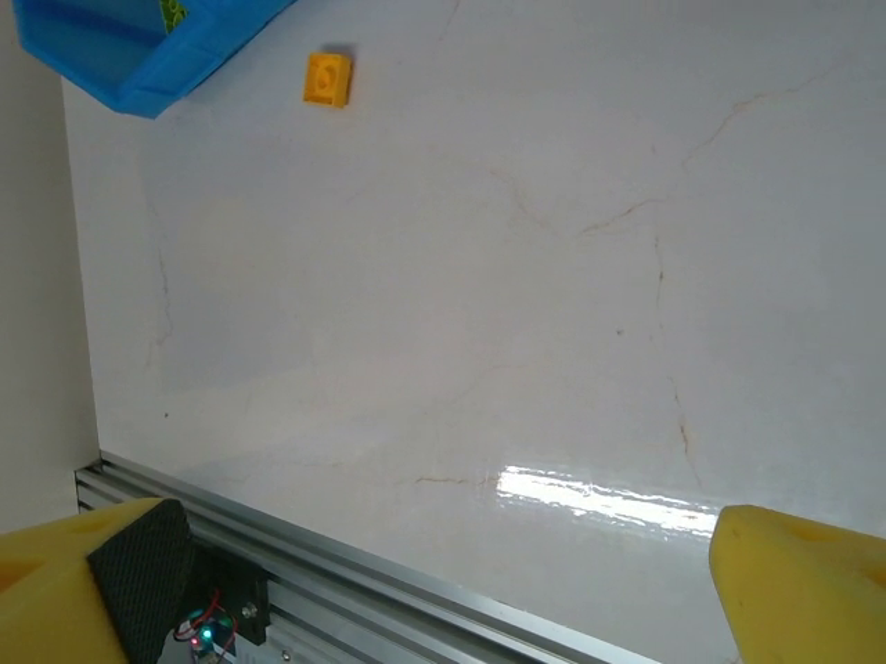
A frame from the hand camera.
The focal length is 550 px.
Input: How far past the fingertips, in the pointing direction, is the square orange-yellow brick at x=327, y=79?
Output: About 31.8 centimetres, forward only.
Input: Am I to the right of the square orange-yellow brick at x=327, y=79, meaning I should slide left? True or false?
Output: true
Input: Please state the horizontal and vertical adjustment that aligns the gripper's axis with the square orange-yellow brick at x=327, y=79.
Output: Move the gripper 7.8 centimetres to the left and 6.1 centimetres up.
